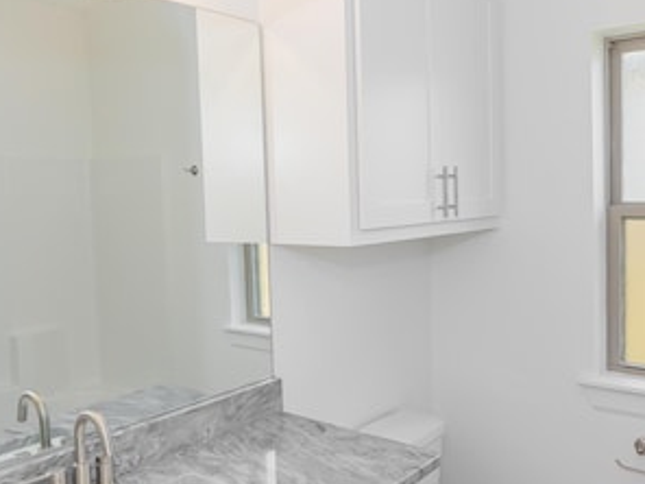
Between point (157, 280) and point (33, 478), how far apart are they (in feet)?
1.69

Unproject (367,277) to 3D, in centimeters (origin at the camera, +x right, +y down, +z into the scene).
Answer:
(16, 12, 212)

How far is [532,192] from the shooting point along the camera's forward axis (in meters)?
2.09

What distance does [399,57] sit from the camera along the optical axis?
170 centimetres

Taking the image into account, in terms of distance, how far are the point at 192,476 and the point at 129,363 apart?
0.32 m

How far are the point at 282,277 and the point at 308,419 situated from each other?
419mm

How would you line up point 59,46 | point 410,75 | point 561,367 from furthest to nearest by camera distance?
point 561,367
point 410,75
point 59,46

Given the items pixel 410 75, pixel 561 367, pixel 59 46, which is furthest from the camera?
pixel 561 367

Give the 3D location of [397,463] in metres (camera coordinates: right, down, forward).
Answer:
(0.19, 0.53, 1.49)

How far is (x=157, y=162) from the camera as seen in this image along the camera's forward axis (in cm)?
163

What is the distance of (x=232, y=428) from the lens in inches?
68.3

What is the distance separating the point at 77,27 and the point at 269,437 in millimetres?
1128

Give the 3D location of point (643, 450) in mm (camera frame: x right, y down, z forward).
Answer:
(1038, 668, 1888)

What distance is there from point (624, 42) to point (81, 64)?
1.66 meters

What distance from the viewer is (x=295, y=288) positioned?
1885 mm

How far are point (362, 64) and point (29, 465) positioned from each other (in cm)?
119

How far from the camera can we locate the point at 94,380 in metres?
1.53

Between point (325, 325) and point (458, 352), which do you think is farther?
point (458, 352)

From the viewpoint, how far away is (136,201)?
160 centimetres

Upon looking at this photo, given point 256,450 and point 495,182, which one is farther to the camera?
point 495,182

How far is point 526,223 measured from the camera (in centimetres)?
211

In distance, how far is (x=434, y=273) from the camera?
2397mm

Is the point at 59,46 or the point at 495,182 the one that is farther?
the point at 495,182
